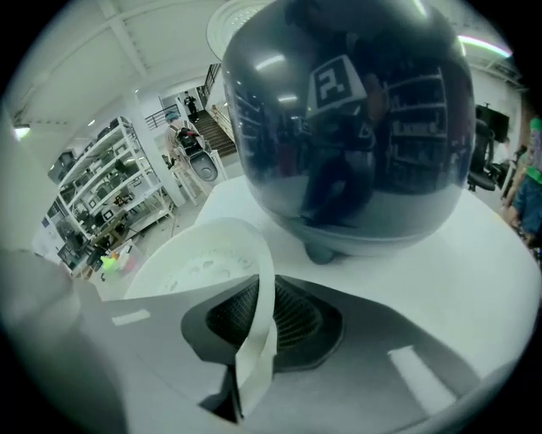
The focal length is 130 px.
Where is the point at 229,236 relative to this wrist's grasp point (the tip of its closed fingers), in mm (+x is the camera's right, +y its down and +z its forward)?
(-42, -23, 48)

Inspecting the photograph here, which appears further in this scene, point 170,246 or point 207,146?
point 207,146

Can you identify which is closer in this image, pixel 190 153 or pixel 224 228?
pixel 224 228

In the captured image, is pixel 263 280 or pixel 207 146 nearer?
pixel 263 280

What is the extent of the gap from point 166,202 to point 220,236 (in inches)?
116.90

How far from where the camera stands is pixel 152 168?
193.3cm

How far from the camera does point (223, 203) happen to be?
0.341m

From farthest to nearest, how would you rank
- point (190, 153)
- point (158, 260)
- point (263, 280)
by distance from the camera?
point (190, 153) → point (158, 260) → point (263, 280)

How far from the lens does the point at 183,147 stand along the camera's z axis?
4.488ft

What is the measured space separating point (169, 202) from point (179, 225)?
97.6 cm

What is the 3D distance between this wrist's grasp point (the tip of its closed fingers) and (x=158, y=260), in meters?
0.168

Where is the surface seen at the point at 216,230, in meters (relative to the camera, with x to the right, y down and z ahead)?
(-0.070, 0.024, 0.162)

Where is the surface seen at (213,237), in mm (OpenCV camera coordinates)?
(-74, 33, 164)

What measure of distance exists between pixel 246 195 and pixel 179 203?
2880 millimetres

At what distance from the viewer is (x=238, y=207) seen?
30.7cm

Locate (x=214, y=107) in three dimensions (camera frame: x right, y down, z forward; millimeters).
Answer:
(-2594, -5059, 4827)

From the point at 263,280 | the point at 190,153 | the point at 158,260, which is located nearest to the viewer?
the point at 263,280

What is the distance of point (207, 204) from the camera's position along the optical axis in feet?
1.172

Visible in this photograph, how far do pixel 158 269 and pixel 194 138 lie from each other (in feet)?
6.186

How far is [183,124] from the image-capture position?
133.3cm

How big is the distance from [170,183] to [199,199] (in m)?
0.751

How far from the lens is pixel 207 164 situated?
1649 mm

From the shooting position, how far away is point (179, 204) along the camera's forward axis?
8.171ft

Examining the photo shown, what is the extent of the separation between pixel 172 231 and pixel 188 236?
6.802 feet

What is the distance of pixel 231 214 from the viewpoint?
289mm
